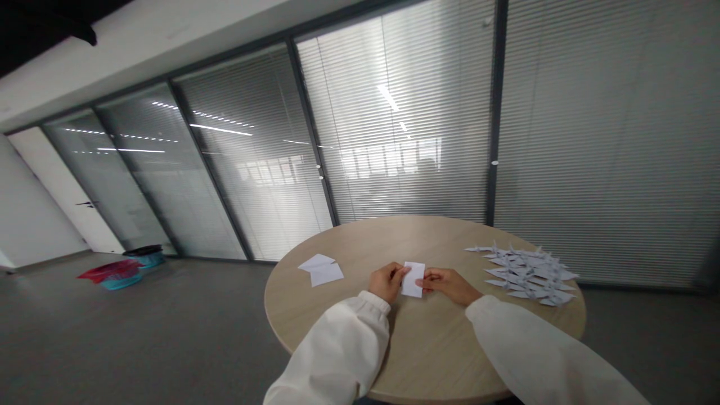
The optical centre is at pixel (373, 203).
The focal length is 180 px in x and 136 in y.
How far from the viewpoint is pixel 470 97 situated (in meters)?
0.97

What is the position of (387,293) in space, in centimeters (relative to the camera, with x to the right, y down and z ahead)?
(2.7, 22.5, 33.9)

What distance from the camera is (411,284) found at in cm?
38.0

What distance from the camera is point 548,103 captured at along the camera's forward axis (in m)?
0.89

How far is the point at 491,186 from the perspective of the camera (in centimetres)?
106.9

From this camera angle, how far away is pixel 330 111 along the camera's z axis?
118.7 cm

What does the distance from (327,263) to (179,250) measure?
3086 mm

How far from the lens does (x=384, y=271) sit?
37.5 centimetres

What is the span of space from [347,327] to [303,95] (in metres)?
1.52

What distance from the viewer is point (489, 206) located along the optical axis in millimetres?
1132

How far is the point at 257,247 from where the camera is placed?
2.07 metres

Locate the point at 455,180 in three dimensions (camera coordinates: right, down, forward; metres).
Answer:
(0.516, -0.185, 1.120)

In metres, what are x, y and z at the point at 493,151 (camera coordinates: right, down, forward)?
(0.688, -0.392, 1.028)

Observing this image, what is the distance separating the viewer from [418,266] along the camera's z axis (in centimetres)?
39.3

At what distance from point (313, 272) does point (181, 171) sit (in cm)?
247.0

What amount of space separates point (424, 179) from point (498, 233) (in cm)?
82.5
